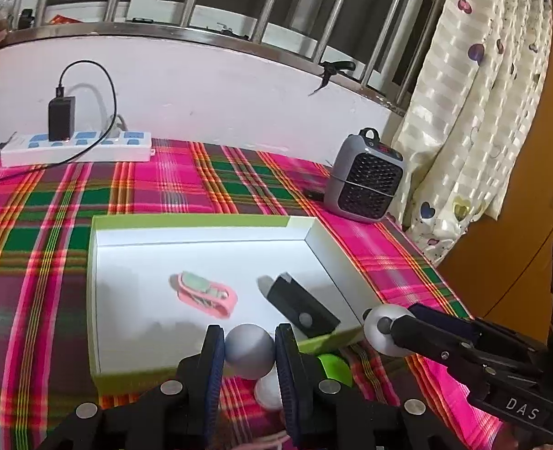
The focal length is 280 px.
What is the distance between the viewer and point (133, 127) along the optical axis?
458mm

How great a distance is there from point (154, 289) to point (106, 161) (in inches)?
10.27

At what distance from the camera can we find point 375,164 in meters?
0.400

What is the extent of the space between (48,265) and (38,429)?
14.6 cm

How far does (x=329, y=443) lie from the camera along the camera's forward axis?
0.058 metres

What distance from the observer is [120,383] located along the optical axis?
122 mm

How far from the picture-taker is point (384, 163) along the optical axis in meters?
0.401

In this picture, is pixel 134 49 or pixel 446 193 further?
pixel 446 193

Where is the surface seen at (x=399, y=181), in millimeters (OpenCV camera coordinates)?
(199, -75, 422)

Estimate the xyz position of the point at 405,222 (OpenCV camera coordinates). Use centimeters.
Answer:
(38.9, -1.7, 78.4)

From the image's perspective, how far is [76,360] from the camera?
136 mm

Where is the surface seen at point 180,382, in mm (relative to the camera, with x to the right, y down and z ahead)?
(-29, 48, 73)

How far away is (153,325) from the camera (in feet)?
0.604

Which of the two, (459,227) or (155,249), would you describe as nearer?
(155,249)

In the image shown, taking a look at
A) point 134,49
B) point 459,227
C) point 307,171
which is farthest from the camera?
point 459,227

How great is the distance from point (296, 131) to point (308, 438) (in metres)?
0.607

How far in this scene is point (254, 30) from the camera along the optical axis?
1.483 feet

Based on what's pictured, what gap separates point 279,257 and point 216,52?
39.6cm

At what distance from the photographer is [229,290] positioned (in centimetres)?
21.3

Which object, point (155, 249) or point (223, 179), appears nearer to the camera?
point (155, 249)

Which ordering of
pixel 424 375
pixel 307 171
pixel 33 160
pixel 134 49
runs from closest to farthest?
pixel 424 375, pixel 33 160, pixel 134 49, pixel 307 171

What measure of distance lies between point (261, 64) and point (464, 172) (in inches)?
24.13

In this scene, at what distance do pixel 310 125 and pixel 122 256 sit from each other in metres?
0.508
